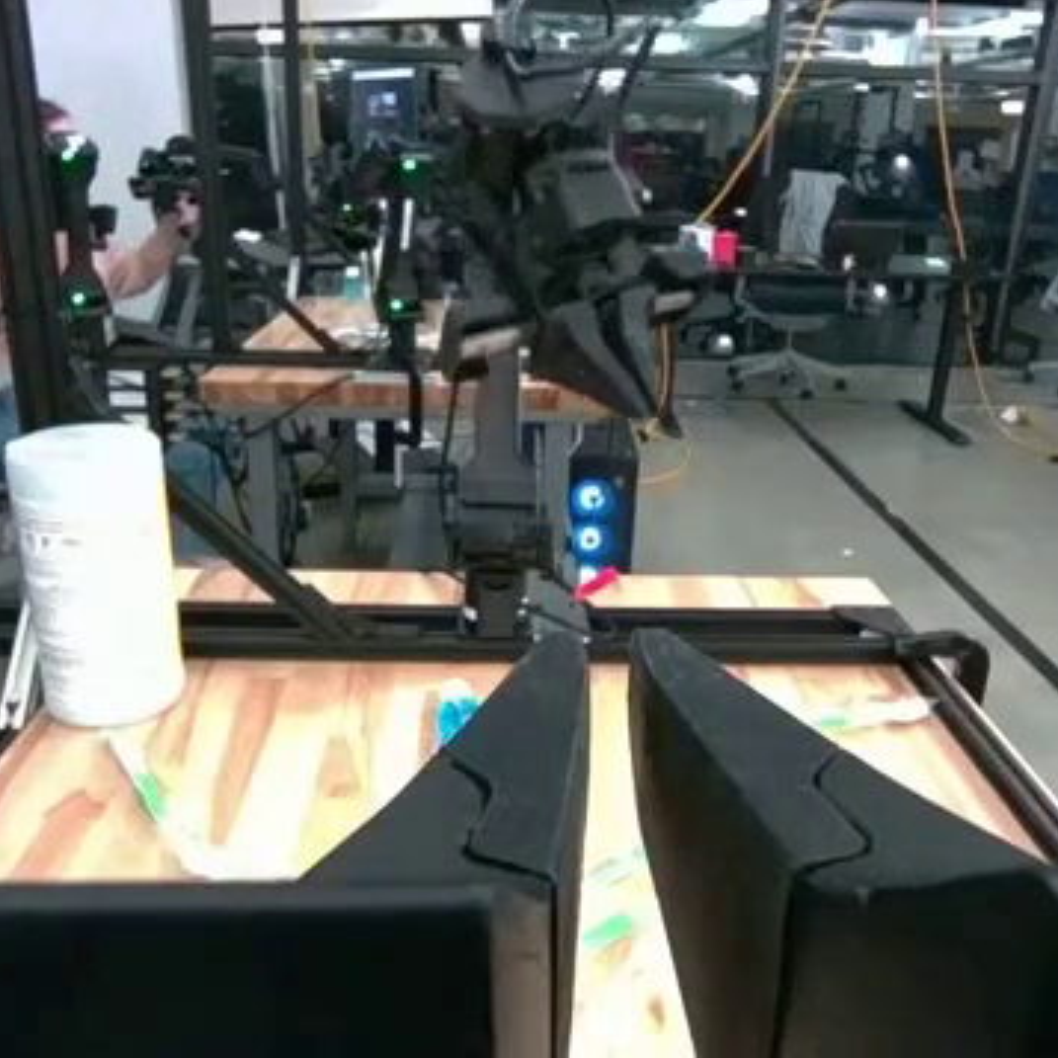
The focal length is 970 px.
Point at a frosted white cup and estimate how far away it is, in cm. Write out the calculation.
Pixel: (93, 570)
Edges: (79, 423), (113, 724)
Size in the image = √((113 - 79)² + (724 - 423)²) = 303 px
Real size ≈ 22.6 cm
Depth = focal length · real size / size in the image = 970 · 22.6 / 303 = 72.3 cm
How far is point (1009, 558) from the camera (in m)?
3.01
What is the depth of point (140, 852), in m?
0.61
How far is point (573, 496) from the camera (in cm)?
242.4
